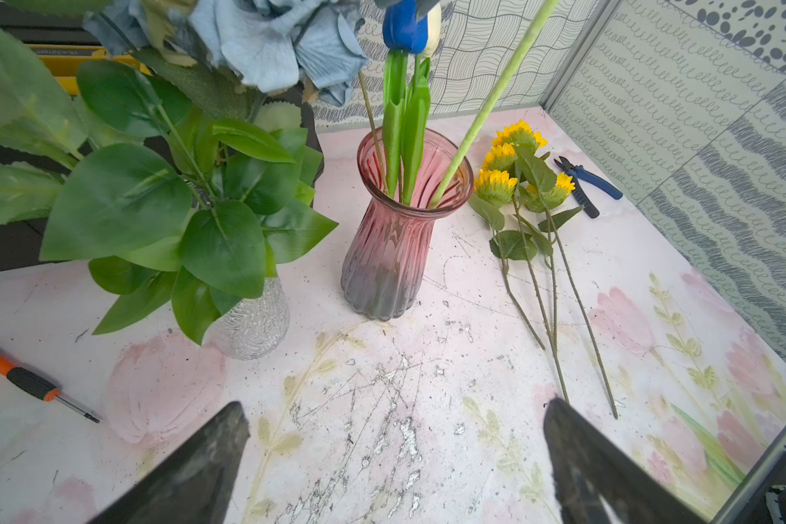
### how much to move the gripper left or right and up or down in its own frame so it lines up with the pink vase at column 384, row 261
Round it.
1 cm left / 7 cm down

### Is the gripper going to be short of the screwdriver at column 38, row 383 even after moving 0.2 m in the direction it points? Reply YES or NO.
NO

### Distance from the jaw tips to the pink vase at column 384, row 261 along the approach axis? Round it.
21 cm

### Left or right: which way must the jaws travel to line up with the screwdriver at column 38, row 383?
left

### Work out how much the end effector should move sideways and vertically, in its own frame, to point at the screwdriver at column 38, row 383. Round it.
34 cm left / 15 cm down

